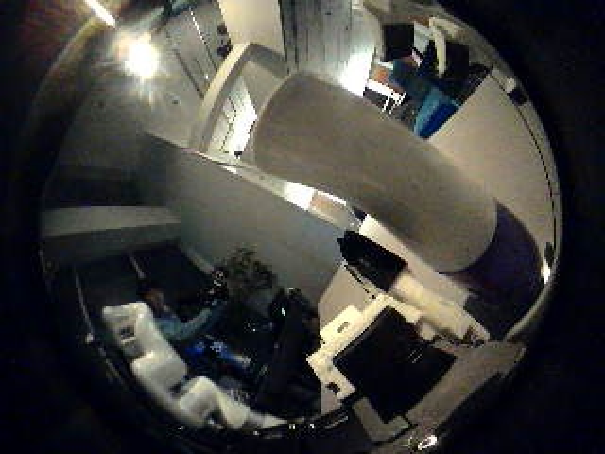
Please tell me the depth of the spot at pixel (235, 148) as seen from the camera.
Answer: 3.06 m
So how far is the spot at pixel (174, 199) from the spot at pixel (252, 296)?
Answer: 2.31 m
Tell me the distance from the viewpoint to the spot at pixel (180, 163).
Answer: 1.92 m
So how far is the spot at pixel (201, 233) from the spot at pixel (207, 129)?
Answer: 1.72 m
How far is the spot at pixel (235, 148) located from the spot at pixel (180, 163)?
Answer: 1.48 m
